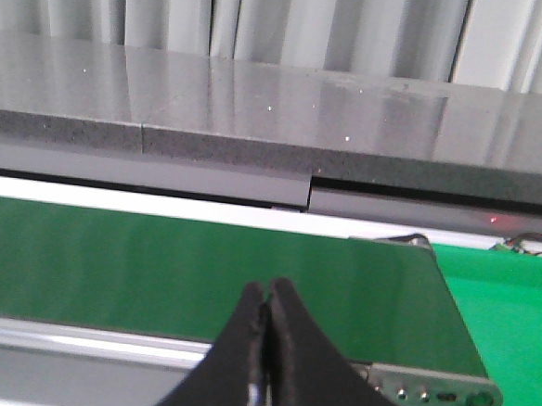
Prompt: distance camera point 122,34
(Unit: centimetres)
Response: Depth: 112.6 cm.

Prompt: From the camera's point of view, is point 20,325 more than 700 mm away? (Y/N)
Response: N

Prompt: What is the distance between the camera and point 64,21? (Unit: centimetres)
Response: It's about 110.8 cm away.

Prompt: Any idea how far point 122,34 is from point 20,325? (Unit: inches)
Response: 39.1 in or so.

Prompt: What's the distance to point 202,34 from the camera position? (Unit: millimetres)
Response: Estimated at 1086 mm.

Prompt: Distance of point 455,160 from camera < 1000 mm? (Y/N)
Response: Y

